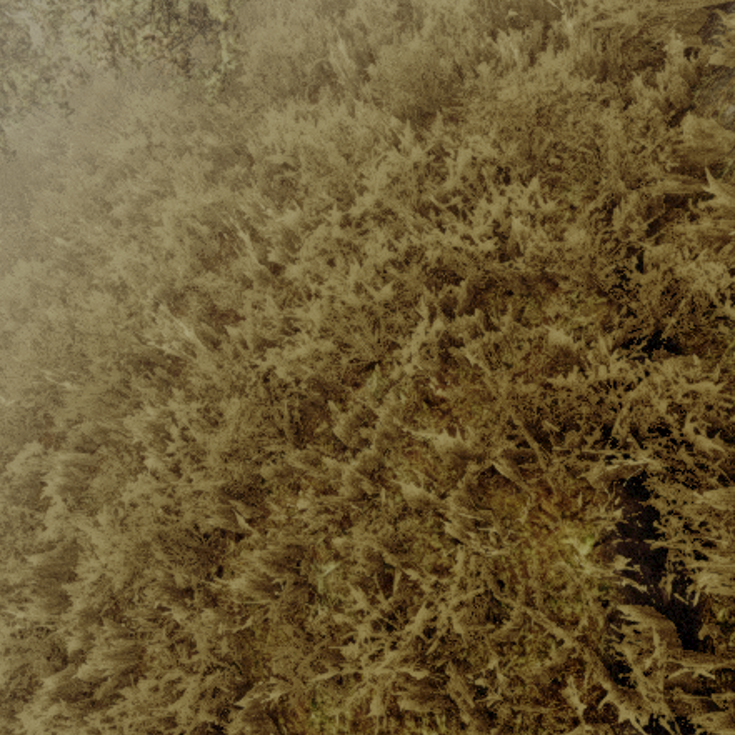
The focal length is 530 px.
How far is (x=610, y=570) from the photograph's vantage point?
7.99 feet

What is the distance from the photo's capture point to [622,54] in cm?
381

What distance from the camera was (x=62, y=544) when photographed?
399cm

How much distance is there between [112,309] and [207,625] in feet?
9.55

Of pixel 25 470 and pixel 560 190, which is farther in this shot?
pixel 25 470

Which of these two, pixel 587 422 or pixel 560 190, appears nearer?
pixel 587 422

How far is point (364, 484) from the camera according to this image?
298 centimetres

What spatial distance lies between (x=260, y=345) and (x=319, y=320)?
2.93ft

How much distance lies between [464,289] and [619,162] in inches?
43.1

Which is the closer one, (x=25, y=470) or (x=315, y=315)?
(x=315, y=315)

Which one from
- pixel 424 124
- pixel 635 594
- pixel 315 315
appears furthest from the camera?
pixel 424 124

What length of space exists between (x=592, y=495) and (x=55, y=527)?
12.9 feet

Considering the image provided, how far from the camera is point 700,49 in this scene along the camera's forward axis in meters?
3.40

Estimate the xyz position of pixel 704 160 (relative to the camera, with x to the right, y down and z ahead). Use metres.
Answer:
(1.84, -1.14, 3.07)

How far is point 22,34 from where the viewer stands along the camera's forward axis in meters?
5.76

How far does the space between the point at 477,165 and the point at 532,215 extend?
48 cm

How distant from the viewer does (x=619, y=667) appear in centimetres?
242

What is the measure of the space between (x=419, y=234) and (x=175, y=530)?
99.9 inches

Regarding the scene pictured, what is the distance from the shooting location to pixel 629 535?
2618mm

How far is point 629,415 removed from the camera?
8.61 feet

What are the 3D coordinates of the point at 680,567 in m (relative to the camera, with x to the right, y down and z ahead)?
(1.37, 0.88, 2.41)

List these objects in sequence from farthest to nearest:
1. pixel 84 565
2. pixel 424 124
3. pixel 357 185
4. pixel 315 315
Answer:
pixel 424 124, pixel 357 185, pixel 84 565, pixel 315 315

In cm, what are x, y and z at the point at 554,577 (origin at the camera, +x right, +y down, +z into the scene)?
(91, 104, 266)
